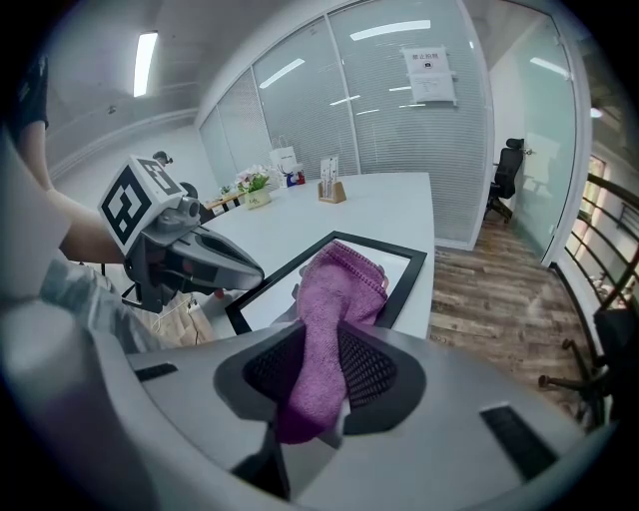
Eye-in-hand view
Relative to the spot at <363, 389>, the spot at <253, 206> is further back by 0.602 meters.
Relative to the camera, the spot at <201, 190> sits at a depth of 2.751 meters.
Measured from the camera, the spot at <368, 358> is 0.069 meters away.
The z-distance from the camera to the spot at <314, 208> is 0.449 meters.
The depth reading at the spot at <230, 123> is 1.838 meters.
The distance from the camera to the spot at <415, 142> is 0.941 meters.
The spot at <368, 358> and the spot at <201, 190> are 4.106 meters apart.
